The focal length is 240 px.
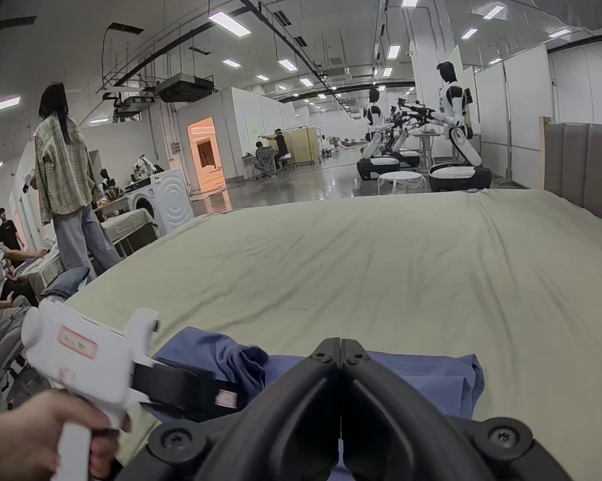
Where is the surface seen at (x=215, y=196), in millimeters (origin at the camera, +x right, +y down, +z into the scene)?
(-2259, -1140, 5929)

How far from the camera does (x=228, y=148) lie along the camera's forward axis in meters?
7.206

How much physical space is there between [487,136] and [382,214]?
3.758 metres

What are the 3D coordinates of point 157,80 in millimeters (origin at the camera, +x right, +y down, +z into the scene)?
(-4802, -4994, 5604)

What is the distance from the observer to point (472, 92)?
9.394 ft

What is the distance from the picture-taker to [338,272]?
48.8cm

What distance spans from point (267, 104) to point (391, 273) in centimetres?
894.8

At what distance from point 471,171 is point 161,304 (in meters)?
2.720

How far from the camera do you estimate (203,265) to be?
0.669m

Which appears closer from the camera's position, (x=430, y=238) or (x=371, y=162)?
(x=430, y=238)

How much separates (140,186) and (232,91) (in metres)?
5.693

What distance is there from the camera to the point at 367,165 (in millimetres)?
3700

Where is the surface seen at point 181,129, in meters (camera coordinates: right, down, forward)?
(-4.343, -3.828, 7.196)

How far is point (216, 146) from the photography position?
7.305 metres

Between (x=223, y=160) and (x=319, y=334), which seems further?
(x=223, y=160)

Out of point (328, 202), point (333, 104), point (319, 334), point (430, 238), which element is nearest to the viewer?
point (319, 334)

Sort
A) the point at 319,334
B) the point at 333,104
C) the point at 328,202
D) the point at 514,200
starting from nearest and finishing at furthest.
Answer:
the point at 319,334, the point at 514,200, the point at 328,202, the point at 333,104

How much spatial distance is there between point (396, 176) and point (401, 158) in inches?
134.02

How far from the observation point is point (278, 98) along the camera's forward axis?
7.725 m

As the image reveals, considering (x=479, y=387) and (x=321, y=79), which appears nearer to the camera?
(x=479, y=387)

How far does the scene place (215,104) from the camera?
261.51 inches

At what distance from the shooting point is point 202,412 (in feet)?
0.547

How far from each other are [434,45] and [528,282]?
22.017ft
